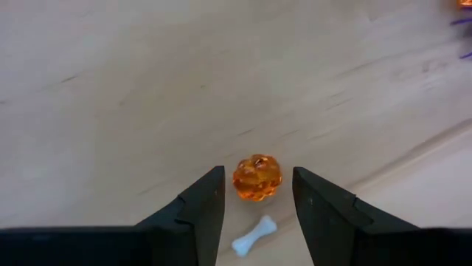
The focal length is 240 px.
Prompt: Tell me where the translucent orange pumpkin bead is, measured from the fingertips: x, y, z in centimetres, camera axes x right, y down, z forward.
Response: (-0.2, 0.0, -0.2)

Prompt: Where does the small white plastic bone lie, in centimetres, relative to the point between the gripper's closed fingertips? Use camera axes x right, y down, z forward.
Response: (-0.2, 3.5, 1.8)

